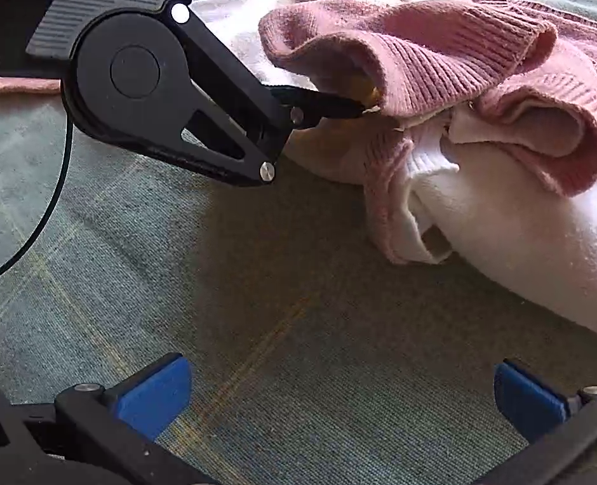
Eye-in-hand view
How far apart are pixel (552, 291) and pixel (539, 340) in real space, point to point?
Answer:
I'd say 1.0 in.
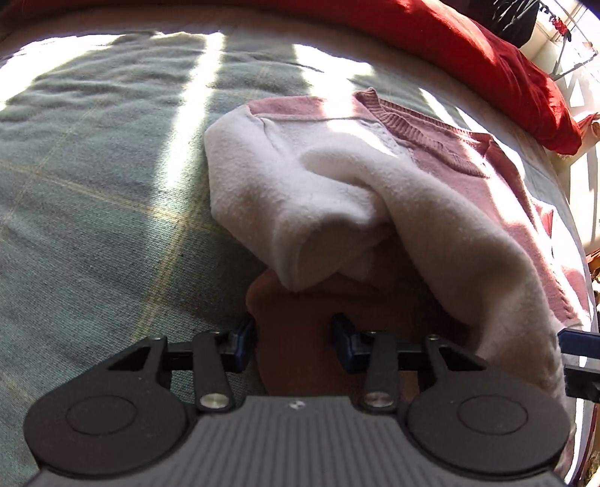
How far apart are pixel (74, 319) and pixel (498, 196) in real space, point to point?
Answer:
I'd say 16.3 in.
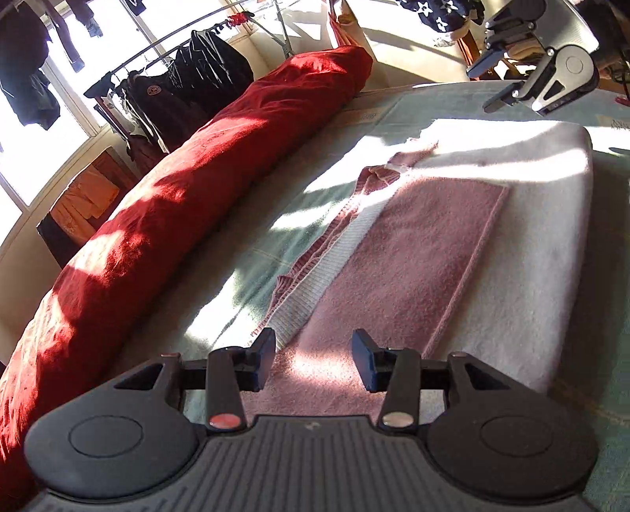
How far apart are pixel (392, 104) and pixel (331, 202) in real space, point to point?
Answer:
I'd say 12.9 in.
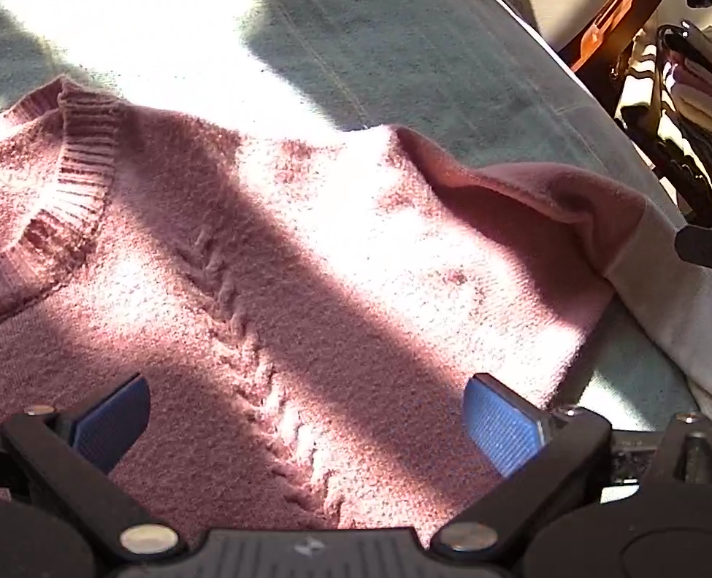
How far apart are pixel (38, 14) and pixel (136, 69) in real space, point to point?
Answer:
I'd say 2.8 in.
